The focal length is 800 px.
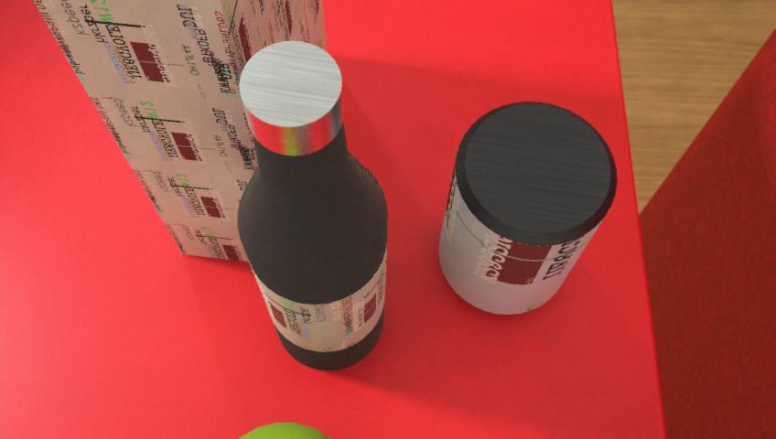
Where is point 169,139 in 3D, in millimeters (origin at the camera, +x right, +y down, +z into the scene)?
(-91, -33, 332)

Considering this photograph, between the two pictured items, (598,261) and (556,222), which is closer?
(556,222)

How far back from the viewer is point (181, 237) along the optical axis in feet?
1.421

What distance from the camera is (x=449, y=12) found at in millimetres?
532

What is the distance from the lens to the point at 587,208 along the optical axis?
1.157 ft

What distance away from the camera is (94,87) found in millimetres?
301

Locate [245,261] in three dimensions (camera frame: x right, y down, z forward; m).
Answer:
(-0.081, 0.024, 0.456)

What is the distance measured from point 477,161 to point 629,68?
123.9 centimetres

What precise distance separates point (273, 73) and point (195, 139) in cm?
10.6

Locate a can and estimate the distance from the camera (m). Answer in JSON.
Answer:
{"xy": [523, 205], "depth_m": 0.353}

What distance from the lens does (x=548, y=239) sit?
0.349 meters

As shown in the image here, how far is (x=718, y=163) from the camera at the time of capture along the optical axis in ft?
2.560

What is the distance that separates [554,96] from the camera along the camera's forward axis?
50.7cm

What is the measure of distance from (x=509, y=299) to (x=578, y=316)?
0.054 meters

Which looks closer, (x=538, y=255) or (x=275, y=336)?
(x=538, y=255)

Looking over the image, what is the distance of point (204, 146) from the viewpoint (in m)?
0.335

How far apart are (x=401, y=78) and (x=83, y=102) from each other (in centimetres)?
20.0

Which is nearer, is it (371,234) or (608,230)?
(371,234)
